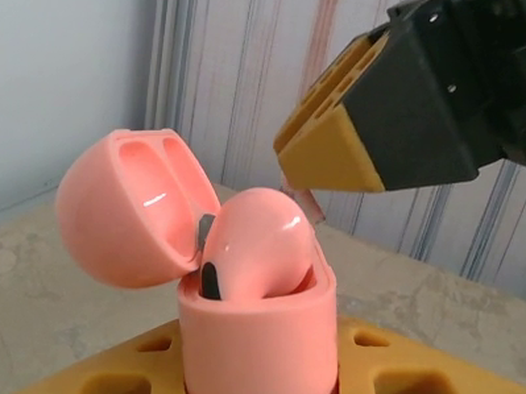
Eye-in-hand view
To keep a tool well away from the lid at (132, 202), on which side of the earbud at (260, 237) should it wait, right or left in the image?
right
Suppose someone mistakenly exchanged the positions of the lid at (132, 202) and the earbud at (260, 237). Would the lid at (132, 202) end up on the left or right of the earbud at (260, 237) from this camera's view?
right
